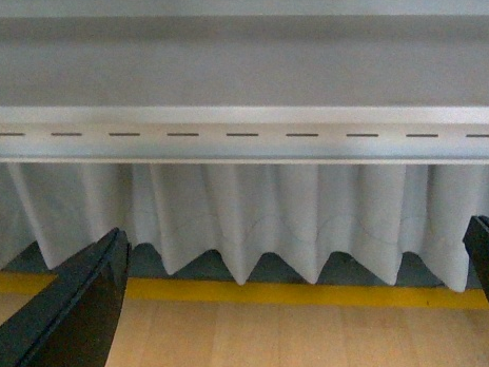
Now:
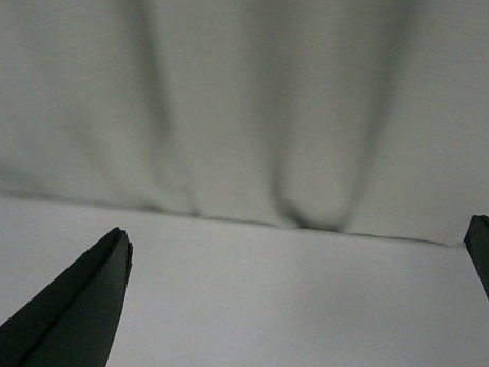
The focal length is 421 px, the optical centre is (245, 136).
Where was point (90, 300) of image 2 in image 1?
on the gripper
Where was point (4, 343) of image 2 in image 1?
on the gripper
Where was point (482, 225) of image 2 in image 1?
on the gripper
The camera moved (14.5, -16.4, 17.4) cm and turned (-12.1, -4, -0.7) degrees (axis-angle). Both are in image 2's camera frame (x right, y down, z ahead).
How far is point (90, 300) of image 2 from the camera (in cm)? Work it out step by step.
Match in image 1: it moves with the camera, so can't triangulate
Depth by eye ≈ 8.1 cm
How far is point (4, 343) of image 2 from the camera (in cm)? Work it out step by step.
Match in image 1: it moves with the camera, so can't triangulate
Depth by eye ≈ 6.6 cm
